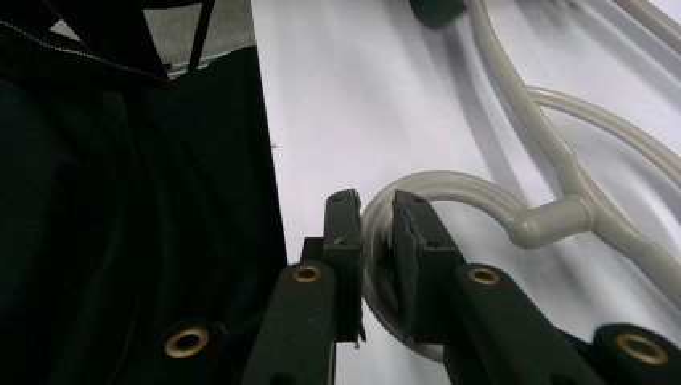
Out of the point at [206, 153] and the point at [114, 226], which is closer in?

The point at [114, 226]

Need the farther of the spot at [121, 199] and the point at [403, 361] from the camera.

The spot at [121, 199]

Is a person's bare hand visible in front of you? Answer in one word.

No

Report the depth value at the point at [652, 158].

Roughly 15.4 cm

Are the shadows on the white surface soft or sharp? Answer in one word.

Soft

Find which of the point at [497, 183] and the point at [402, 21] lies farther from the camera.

The point at [402, 21]

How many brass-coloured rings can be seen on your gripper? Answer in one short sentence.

There are four brass-coloured rings on the gripper.

